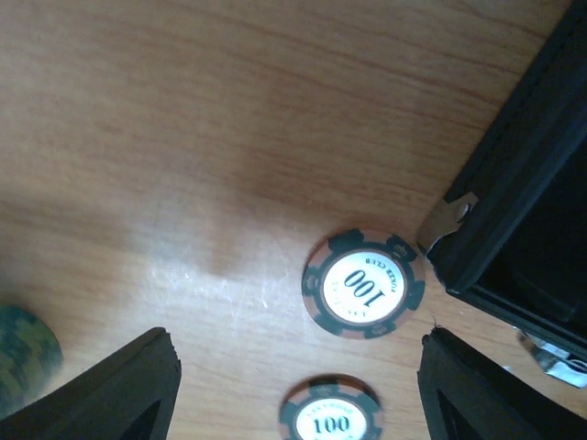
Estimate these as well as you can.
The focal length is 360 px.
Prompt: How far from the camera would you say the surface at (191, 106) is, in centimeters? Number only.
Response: 10.1

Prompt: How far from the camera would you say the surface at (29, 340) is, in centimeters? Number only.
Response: 11.7

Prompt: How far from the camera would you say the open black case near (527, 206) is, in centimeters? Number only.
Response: 7.6

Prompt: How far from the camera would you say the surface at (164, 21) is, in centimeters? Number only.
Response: 9.4

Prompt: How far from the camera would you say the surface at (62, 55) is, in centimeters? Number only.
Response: 9.7

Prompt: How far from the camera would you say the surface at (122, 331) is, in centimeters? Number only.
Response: 12.5

